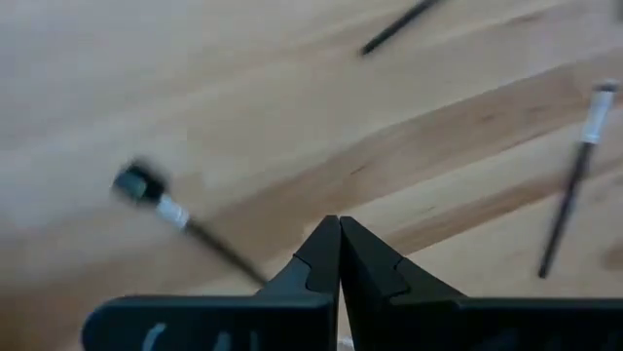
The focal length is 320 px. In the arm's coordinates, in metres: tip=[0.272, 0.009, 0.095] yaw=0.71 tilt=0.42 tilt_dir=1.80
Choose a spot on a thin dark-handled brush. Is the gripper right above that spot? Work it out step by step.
Thin dark-handled brush: at (604, 89)
Where the gripper would land: (300, 211)
Error right in the picture ~ 0.227 m
Error up in the picture ~ 0.088 m
Picture right, in the arm's axes = (cos(yaw), sin(yaw)) = (cos(0.71), sin(0.71)) = (0.758, 0.652)
Picture up, in the arm's axes = (-sin(yaw), cos(yaw)) = (-0.652, 0.758)
Move = error right * picture right + error up * picture up = 0.227 * (0.758, 0.652) + 0.088 * (-0.652, 0.758) = (0.115, 0.215) m
Target = tip + move = (0.272, 0.009) + (0.115, 0.215) = (0.387, 0.224) m
Length of the move = sqrt(0.115**2 + 0.215**2) = 0.244 m
Lined up (within 0.02 m)? 0.244 >= 0.02, so no
